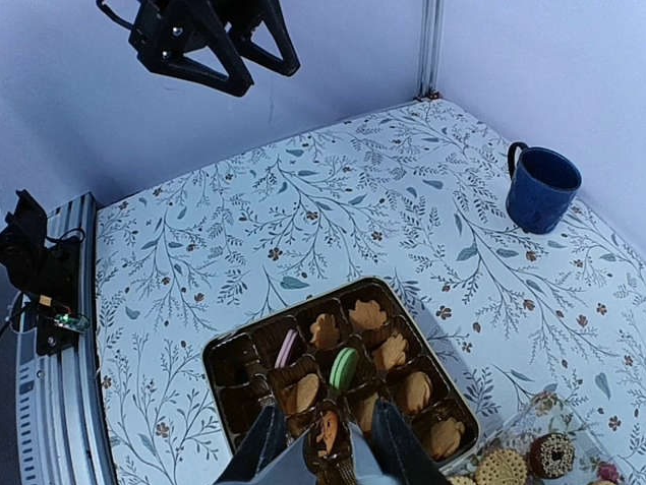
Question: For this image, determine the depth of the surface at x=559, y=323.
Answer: Roughly 0.320 metres.

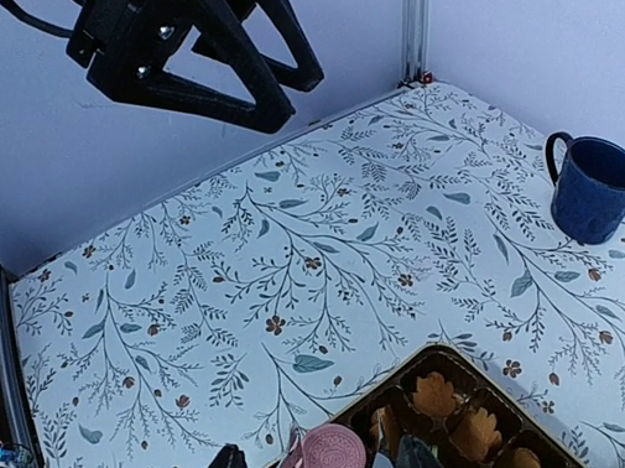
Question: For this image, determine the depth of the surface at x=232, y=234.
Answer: Roughly 0.446 metres.

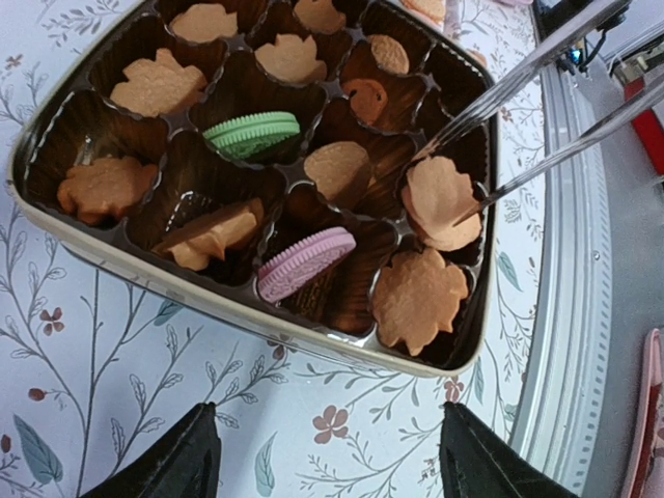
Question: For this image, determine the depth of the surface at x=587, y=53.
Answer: Roughly 0.480 metres.

